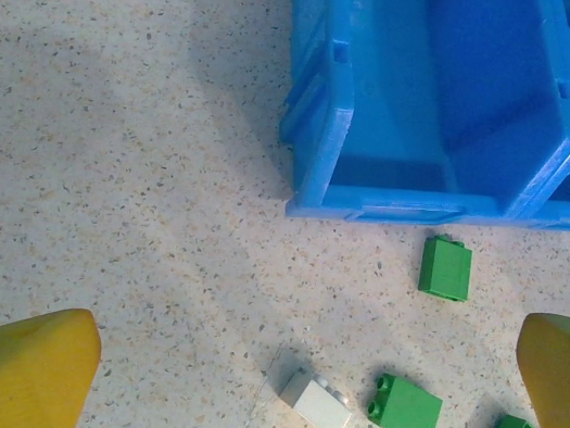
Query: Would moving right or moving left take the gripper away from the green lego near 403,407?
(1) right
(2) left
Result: (2) left
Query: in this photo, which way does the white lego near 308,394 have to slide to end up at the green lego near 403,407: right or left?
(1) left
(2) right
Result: (2) right
